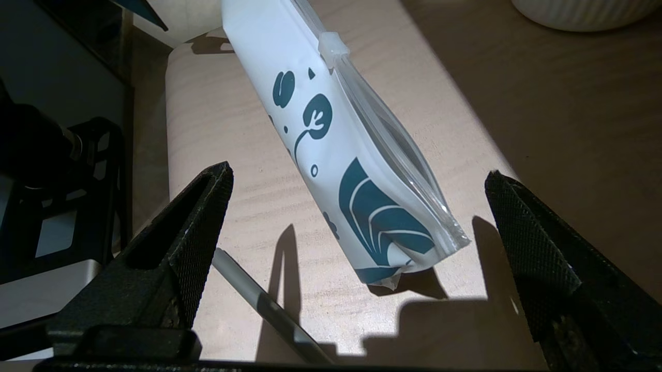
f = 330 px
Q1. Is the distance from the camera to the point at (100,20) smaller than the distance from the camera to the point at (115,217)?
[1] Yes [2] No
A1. [2]

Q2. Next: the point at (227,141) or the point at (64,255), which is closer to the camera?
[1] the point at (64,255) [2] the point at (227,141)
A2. [2]

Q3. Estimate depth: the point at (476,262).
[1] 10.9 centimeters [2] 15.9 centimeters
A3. [2]

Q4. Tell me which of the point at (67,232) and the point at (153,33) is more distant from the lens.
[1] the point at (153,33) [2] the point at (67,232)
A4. [1]

